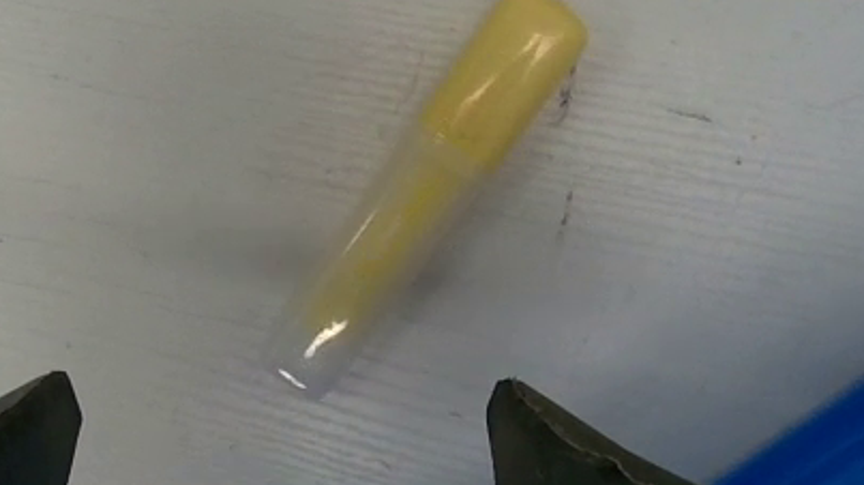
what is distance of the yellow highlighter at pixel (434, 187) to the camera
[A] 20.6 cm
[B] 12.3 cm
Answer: A
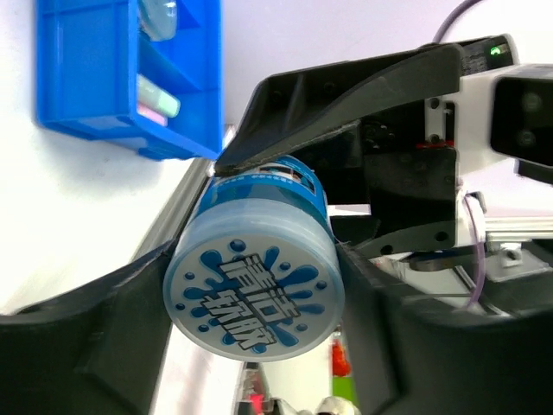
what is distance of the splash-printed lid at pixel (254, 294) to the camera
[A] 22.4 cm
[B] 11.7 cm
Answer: B
